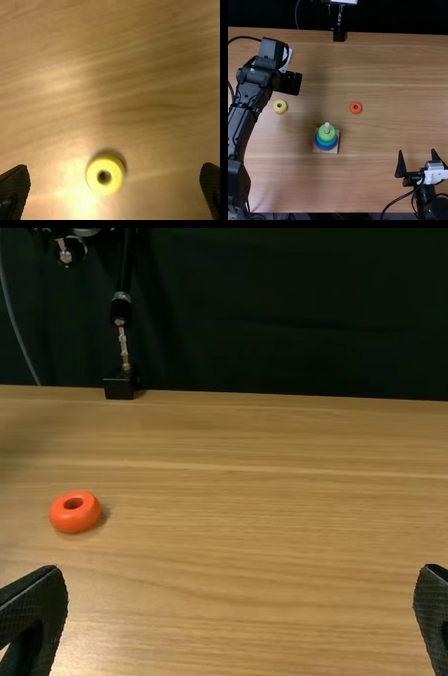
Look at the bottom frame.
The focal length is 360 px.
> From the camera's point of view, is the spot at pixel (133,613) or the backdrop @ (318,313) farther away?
The backdrop @ (318,313)
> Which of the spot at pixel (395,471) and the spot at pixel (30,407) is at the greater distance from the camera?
The spot at pixel (30,407)
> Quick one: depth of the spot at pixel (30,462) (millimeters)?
431 mm
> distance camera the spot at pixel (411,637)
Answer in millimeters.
238 mm
